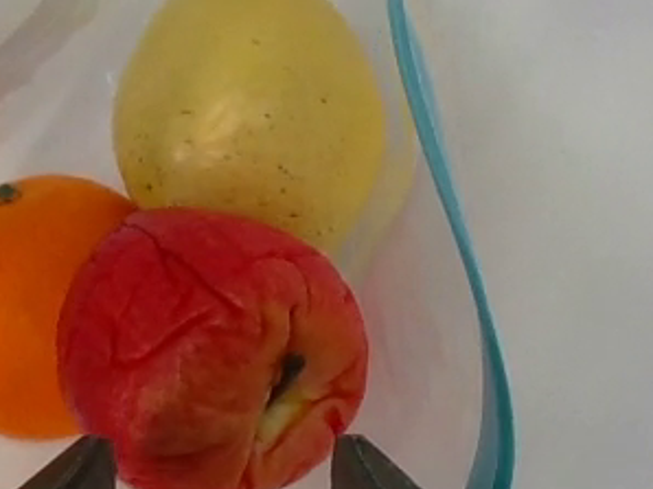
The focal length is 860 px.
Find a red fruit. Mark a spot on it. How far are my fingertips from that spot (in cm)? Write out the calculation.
Where the fingertips would meet: pixel (219, 453), depth ≈ 14.9 cm
Red fruit: pixel (209, 340), depth ≈ 16.6 cm
Forward = object depth − fingertip depth = 16.6 − 14.9 = 1.7 cm
Right of the fingertips ≈ -0.2 cm
Down from the fingertips ≈ -1.9 cm
Straight-line distance = √(forward² + right² + down²) = √(1.7² + (-0.2)² + (-1.9)²) = 2.6 cm
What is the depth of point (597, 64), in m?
0.267
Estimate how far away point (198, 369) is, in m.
0.166
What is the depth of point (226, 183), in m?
0.219
